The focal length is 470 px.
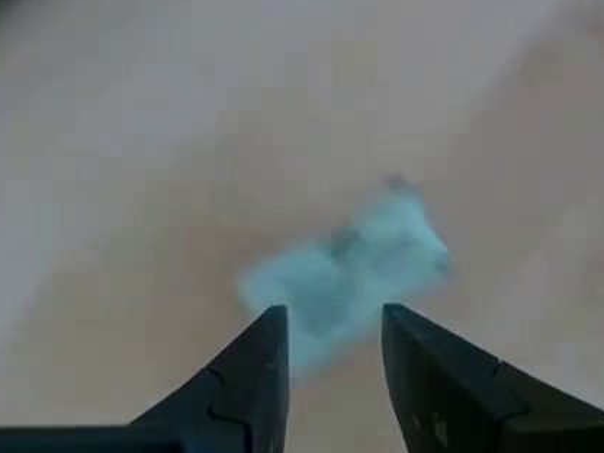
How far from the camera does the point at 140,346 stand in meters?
0.124

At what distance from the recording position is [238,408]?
6.1cm

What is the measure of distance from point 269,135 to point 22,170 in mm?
66

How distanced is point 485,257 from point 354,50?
74 millimetres

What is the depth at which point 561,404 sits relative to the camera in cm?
6.2

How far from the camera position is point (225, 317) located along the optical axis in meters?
0.129

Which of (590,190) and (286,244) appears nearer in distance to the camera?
(286,244)

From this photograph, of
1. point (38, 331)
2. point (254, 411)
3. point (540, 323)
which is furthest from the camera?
point (540, 323)

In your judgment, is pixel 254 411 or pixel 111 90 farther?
pixel 111 90

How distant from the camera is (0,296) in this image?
118 mm

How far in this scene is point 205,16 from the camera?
12.9cm

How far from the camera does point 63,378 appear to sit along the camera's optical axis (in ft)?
0.394

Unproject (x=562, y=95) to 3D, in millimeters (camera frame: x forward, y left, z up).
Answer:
(152, -83, 42)

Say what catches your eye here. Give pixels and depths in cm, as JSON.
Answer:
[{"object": "pale green-and-white sachet", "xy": [350, 267], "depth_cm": 13.5}]

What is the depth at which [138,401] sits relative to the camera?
12.4cm

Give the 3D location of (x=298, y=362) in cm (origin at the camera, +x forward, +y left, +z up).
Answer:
(13.2, 0.1, -3.9)

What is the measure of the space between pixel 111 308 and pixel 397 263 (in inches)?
3.19

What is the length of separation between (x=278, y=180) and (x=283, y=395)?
6.3 cm
